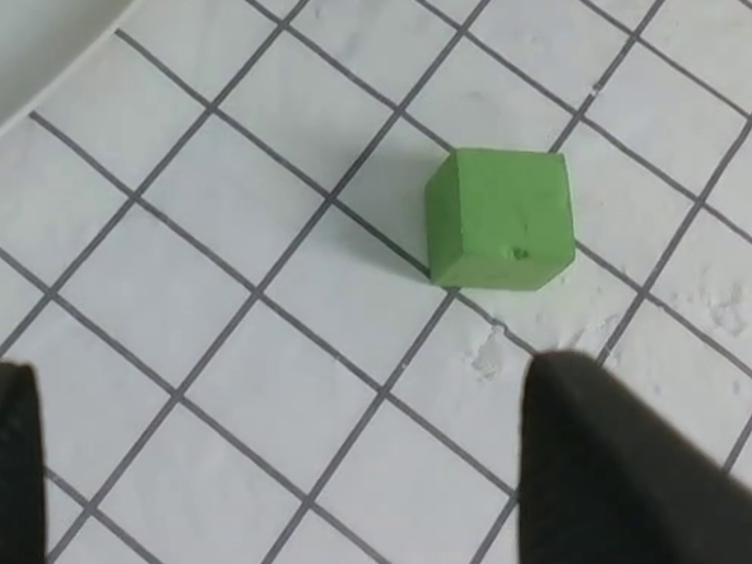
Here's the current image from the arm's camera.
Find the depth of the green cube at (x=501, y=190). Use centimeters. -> 40.4
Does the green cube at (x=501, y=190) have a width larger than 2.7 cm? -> Yes.
